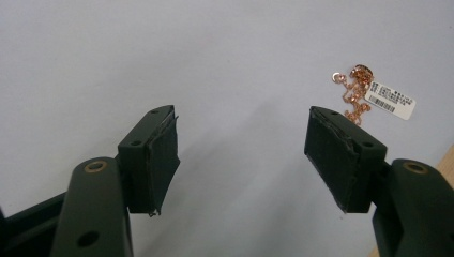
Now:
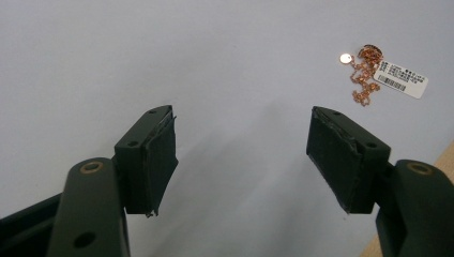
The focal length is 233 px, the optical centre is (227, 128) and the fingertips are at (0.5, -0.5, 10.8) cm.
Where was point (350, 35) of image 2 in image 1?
[342, 54]
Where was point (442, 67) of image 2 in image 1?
[428, 91]
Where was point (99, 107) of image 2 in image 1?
[93, 106]
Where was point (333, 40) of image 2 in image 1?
[326, 58]
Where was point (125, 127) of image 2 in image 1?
[121, 127]
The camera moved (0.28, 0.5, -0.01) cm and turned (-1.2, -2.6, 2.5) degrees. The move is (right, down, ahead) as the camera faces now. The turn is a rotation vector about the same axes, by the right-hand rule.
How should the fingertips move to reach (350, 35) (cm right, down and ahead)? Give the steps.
Same point in image 1: (342, 54)
Lens distortion: small
Corrected for the turn = (342, 54) rotated by (1.2, 2.6, -2.5) degrees = (353, 41)
Parallax in y = 41 - 35 = 6 px, too small to triangulate
Depth ≈ 16.1 cm
Right of the camera = (x - centre x) · depth / focal length = (350 - 227) · 16.1 / 233 = 8.5 cm
Down from the camera = (y - centre y) · depth / focal length = (35 - 128) · 16.1 / 233 = -6.4 cm
From the fingertips = (right, down, depth) - fingertips = (8.5, -6.4, 16.1) - (0.5, -0.5, 10.8) = (8.0, -5.9, 5.3) cm
Would closing now pinch that exact spot? no
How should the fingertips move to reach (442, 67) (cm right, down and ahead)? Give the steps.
Same point in image 1: (428, 91)
Lens distortion: small
Corrected for the turn = (428, 91) rotated by (1.2, 2.6, -2.5) degrees = (446, 75)
Parallax in y = 75 - 67 = 8 px, too small to triangulate
Depth ≈ 15.2 cm
Right of the camera ≈ 14.2 cm
Down from the camera ≈ -4.0 cm
From the fingertips = (right, down, depth) - fingertips = (14.2, -4.0, 15.2) - (0.5, -0.5, 10.8) = (13.7, -3.5, 4.4) cm
Would closing now pinch that exact spot? no
